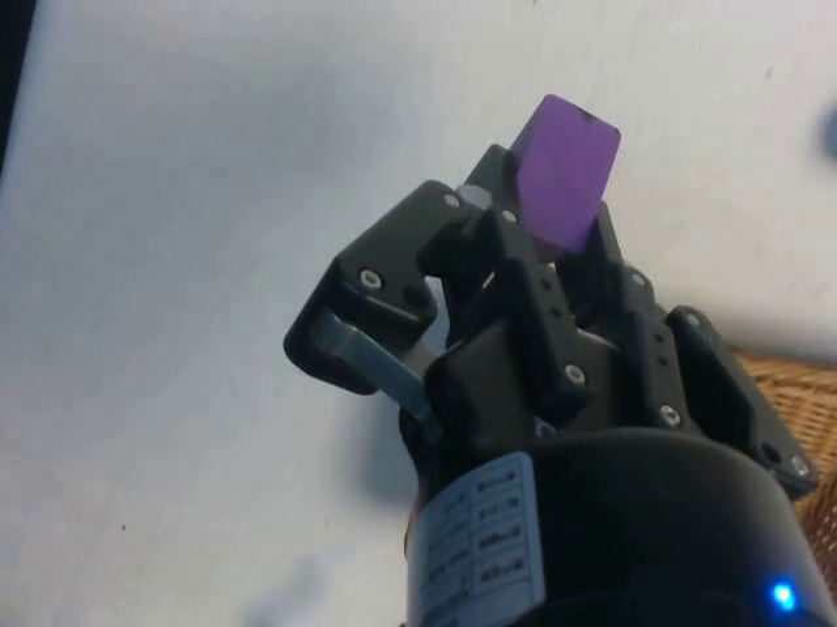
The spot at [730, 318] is 0 millimetres above the table.
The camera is 359 millimetres above the table.
